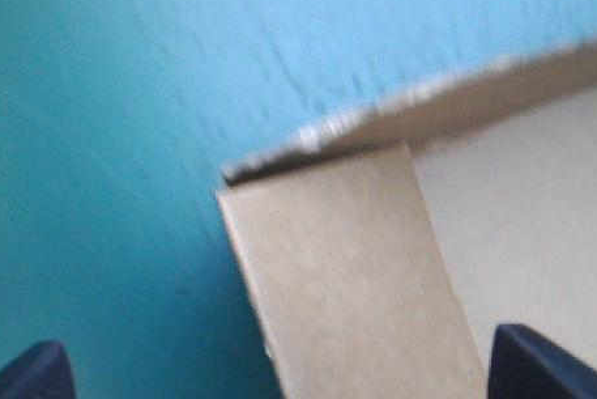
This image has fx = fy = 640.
The lateral shift required before the jaws line up with the box at pixel (521, 190) is 107 millimetres to the right.
Along the gripper's pointing direction, the box at pixel (521, 190) lies ahead of the fingertips by 164 millimetres.
